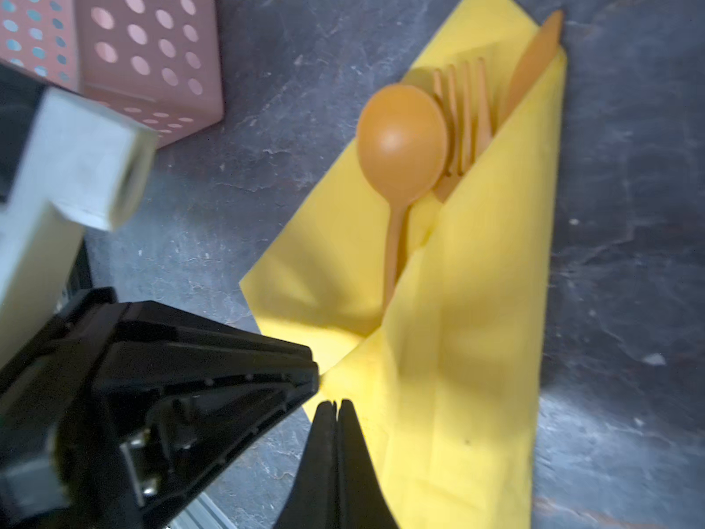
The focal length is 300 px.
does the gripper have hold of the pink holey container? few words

no, it's not holding it

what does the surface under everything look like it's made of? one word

stone

So how far away from us is the fork seen at (466, 115) in this picture? Give it in centimeters. Number only.

11.4

I want the one farther from the camera, the point at (66, 316) or the point at (117, 30).

point at (117, 30)

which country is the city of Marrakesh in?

Marrakesh is in Morocco.

depth from camera for the orange spoon seen at (402, 137)
Give it in centimeters. Number only.

12.0

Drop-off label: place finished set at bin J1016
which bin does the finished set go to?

bin J1016

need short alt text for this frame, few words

orange cutlery tucked in yellow wrap

